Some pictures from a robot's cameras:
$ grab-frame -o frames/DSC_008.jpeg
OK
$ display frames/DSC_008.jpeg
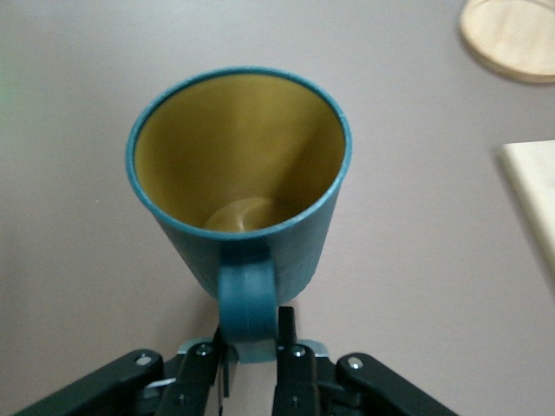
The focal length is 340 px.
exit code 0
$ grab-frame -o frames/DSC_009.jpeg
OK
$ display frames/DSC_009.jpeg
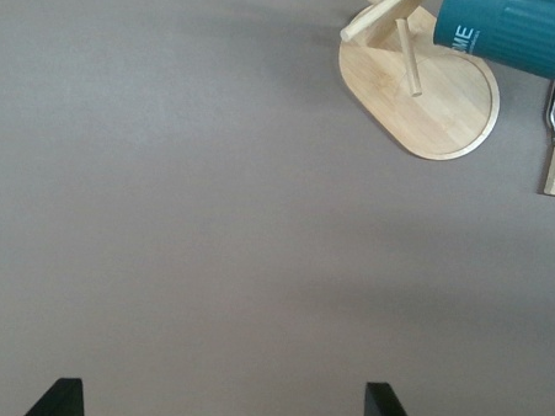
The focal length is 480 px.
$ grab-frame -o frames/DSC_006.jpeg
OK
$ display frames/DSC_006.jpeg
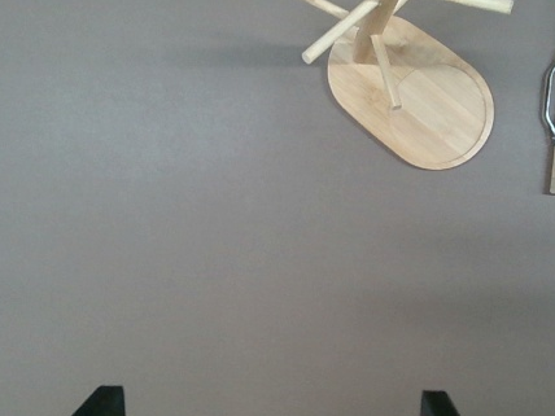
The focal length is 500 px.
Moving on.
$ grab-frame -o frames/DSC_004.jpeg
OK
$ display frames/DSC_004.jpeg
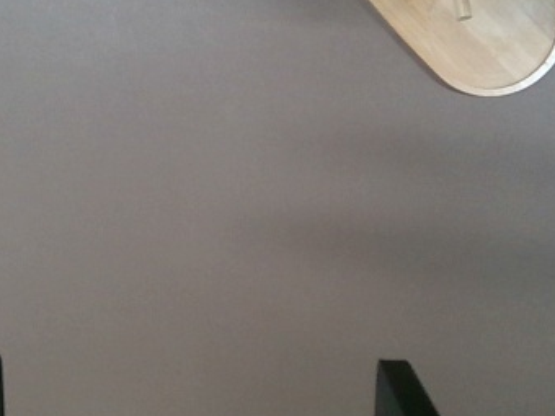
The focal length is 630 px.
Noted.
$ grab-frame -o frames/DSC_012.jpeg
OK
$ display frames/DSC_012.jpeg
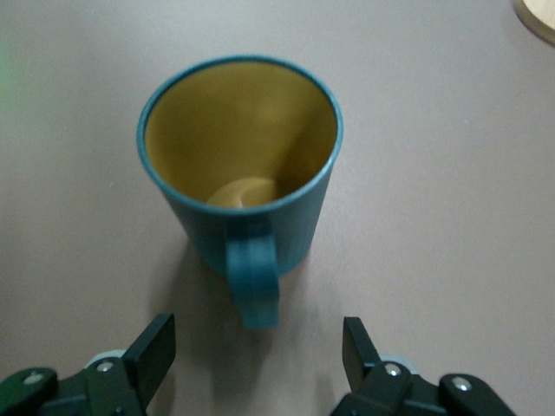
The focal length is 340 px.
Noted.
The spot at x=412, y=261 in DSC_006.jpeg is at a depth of 63.0 cm.
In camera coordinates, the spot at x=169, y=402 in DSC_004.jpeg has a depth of 67.5 cm.
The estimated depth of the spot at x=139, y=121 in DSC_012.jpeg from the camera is 13.0 cm.
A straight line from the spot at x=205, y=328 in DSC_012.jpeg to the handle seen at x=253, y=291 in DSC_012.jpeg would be 8.5 cm long.
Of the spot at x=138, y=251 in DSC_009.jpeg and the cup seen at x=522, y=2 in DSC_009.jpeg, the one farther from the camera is the spot at x=138, y=251 in DSC_009.jpeg.
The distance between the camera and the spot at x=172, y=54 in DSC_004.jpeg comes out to 58.8 cm.
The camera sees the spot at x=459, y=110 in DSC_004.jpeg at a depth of 60.9 cm.
